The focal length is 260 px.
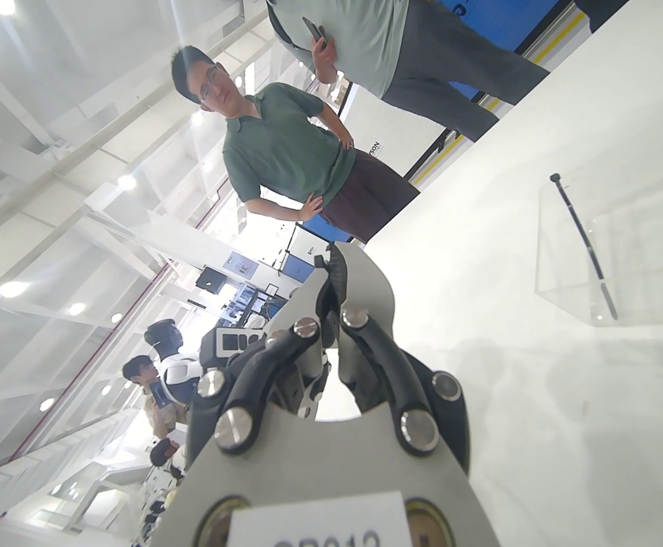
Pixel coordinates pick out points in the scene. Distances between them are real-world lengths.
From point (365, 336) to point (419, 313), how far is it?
271 mm

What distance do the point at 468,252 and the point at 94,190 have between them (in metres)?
3.92

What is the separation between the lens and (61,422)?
3.64 m

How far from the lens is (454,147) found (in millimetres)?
1956

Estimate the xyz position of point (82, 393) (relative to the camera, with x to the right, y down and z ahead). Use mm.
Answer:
(-3846, 1862, 3789)

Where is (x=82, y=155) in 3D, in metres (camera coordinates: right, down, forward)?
(-2.843, -1.350, 2.714)

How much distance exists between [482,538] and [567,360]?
16.0cm

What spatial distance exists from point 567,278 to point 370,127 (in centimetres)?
252.6

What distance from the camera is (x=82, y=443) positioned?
152.31 inches

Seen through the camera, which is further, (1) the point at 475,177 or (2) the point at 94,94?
(2) the point at 94,94

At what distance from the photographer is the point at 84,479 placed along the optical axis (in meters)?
3.70

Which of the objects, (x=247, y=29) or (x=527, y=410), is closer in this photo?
(x=527, y=410)

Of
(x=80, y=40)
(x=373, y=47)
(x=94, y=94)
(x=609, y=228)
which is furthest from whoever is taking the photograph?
(x=94, y=94)

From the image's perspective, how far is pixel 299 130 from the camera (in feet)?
3.04

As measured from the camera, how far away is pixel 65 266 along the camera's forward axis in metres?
3.11

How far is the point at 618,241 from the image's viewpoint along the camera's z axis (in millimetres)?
151

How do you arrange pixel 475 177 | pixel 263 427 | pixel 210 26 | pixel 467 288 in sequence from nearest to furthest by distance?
pixel 263 427 → pixel 467 288 → pixel 475 177 → pixel 210 26

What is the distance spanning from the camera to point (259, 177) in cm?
99.3

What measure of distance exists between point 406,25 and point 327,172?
0.52 metres

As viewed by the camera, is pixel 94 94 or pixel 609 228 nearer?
pixel 609 228

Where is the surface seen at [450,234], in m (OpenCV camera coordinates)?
(0.172, -0.057, 0.343)

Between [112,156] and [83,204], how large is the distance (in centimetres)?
68.2

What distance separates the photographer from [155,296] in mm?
4395
